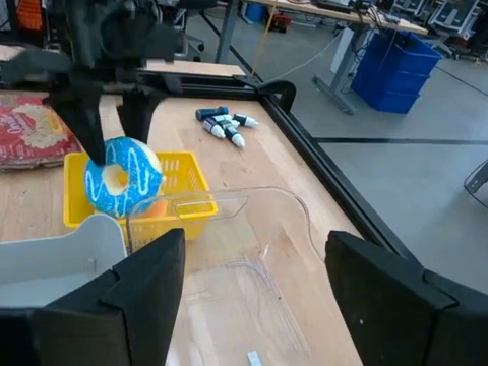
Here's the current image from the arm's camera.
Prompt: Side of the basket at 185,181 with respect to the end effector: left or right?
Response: Left.

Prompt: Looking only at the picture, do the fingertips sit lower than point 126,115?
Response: Yes.

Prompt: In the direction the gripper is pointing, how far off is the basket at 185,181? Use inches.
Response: Approx. 11.9in.

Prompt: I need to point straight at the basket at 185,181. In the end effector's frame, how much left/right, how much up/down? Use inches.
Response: In the gripper's own frame, pointing the fingers straight at the basket at 185,181 calls for a shift of 2.3in to the left and 3.5in down.

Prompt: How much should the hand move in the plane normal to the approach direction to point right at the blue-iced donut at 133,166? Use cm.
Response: It's 9.7cm to the left and 4.0cm down in the gripper's frame.

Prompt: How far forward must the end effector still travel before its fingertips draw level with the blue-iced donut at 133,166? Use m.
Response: 0.210m in the pointing direction.

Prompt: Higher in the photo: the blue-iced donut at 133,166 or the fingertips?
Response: In the photo, the blue-iced donut at 133,166 appears higher than the fingertips.

